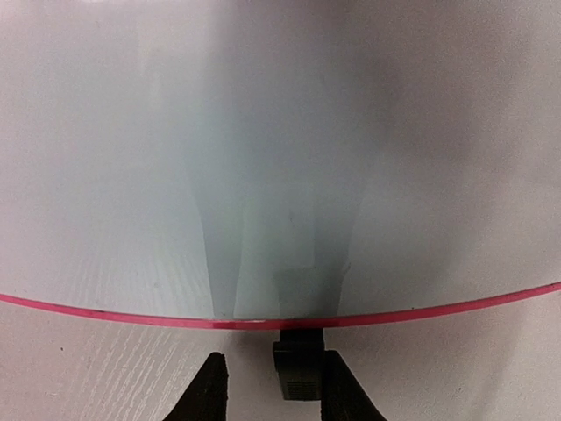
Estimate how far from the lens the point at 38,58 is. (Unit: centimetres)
13.9 centimetres
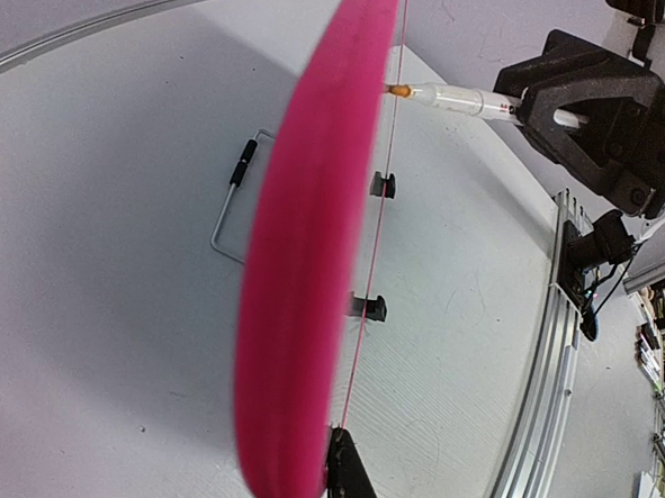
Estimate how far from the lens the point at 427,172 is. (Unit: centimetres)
52.7 centimetres
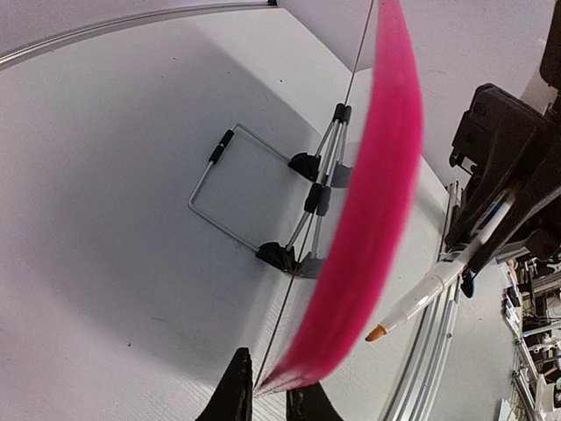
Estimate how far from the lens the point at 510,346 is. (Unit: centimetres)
63.5 centimetres
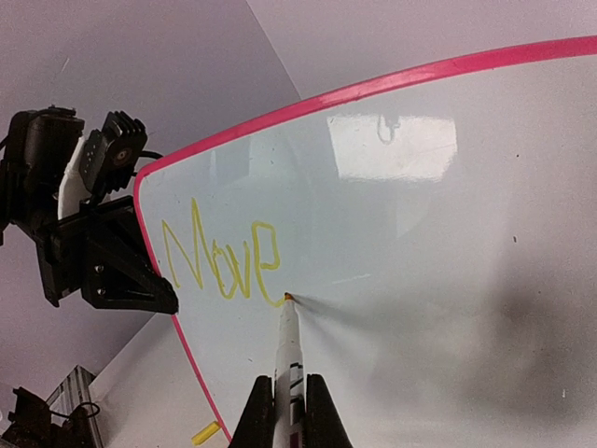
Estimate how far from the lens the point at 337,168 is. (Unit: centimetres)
11.8 centimetres
